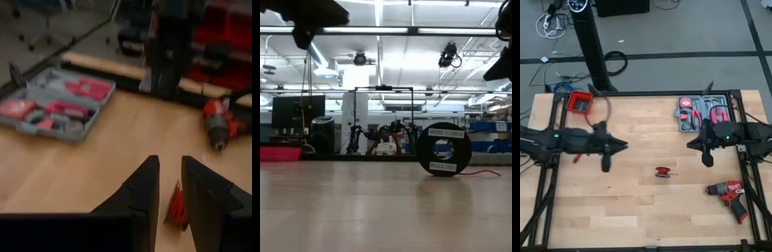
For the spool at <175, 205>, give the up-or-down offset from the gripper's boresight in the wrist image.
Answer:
18.3cm down
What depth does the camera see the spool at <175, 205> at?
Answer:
roughly 35.9cm
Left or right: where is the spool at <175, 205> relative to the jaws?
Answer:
right
